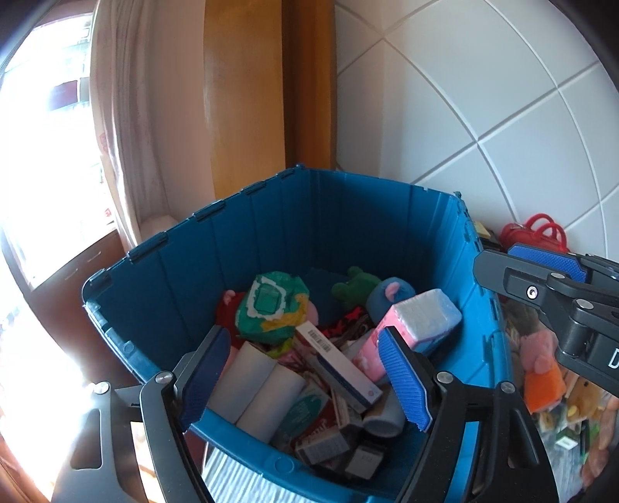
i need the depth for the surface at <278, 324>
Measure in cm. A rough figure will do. 32
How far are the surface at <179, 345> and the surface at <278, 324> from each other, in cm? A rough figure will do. 16
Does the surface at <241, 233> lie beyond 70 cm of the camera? No.
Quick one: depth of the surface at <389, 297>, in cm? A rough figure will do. 35
